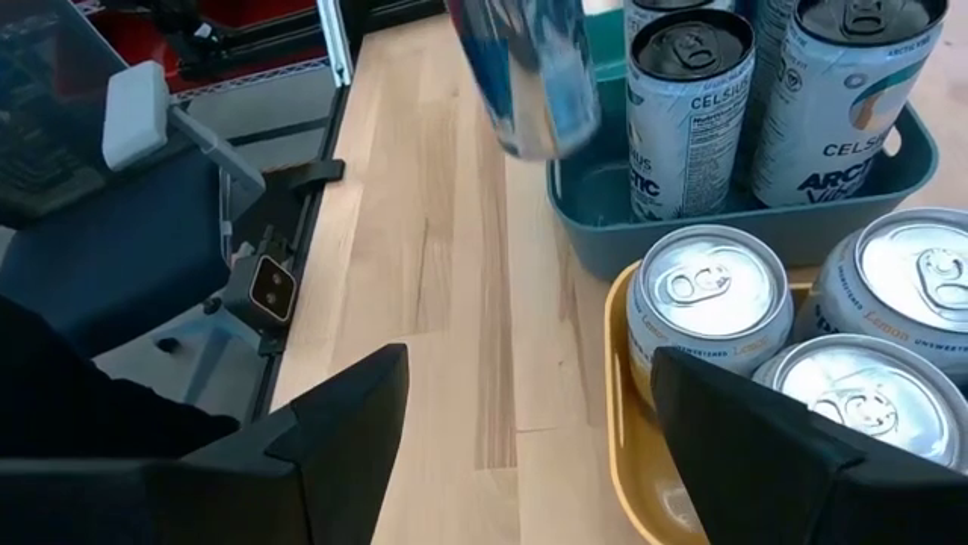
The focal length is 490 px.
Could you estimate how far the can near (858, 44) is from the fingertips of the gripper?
205 mm
